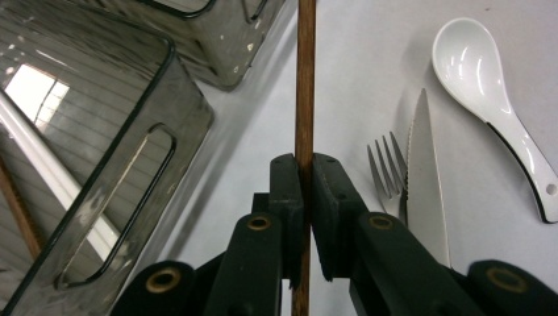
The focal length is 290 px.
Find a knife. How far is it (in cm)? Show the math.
Position in the image: (425, 203)
Edges: (408, 181), (438, 177)
Size in the image = √((438 − 408)² + (181 − 177)²) = 30 px
Actual size ≈ 1.9 cm
Depth = focal length × actual size / size in the image = 290 × 1.9 / 30 = 18.4 cm
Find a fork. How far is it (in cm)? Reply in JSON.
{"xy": [392, 192], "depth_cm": 17.6}
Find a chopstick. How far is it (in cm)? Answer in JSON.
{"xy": [307, 16], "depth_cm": 8.6}
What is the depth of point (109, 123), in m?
0.201
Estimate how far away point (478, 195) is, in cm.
17.4
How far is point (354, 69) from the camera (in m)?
0.200
